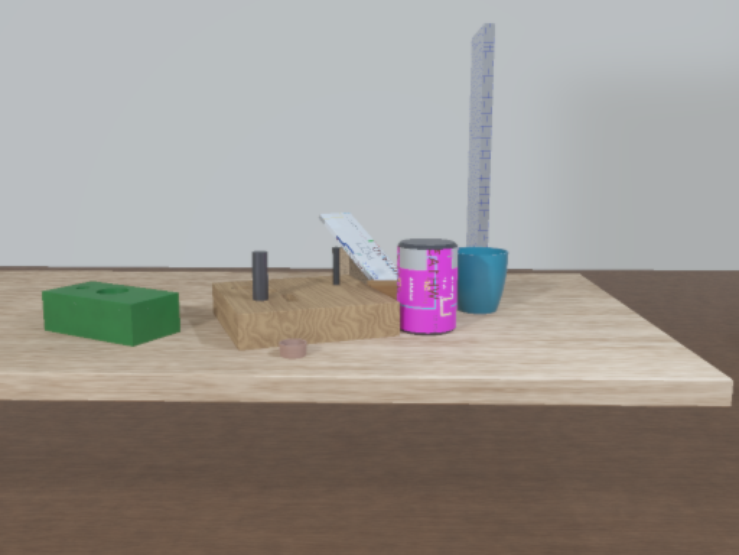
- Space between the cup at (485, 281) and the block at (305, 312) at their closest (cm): 11.6
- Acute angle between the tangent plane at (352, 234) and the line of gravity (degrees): 57
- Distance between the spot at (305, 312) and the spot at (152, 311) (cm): 18.0
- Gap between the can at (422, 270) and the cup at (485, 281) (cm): 5.7
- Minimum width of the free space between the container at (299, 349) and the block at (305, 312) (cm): 2.2
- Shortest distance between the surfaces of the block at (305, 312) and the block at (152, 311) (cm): 5.2
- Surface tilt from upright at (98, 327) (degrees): 0
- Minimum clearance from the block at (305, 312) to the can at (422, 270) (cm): 0.7
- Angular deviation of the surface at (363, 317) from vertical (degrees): 0
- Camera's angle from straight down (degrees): 80
